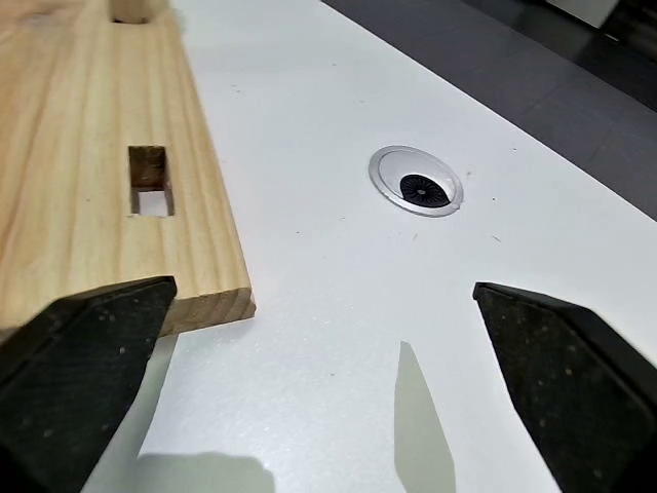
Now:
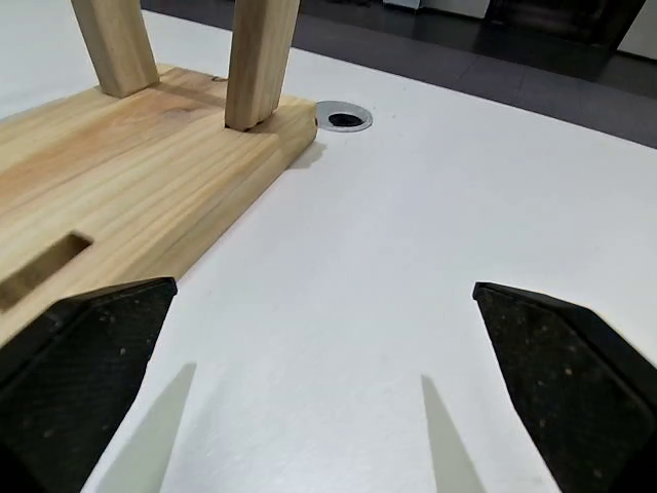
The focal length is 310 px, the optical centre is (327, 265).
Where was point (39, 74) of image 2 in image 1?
out of view
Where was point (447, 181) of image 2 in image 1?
hidden
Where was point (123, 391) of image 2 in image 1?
on the gripper
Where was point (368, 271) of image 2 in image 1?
out of view
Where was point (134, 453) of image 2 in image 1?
out of view
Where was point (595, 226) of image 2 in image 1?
out of view
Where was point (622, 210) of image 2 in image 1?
out of view
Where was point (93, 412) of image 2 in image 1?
on the gripper
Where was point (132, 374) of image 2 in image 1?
on the gripper
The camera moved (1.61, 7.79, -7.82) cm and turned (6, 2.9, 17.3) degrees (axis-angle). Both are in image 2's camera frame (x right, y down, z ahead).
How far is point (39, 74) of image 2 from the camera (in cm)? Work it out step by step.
In image 1: out of view, so can't triangulate
Depth by eye ≈ 28.0 cm
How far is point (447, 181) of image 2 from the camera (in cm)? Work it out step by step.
In image 1: hidden, so can't triangulate
Depth by eye ≈ 21.8 cm
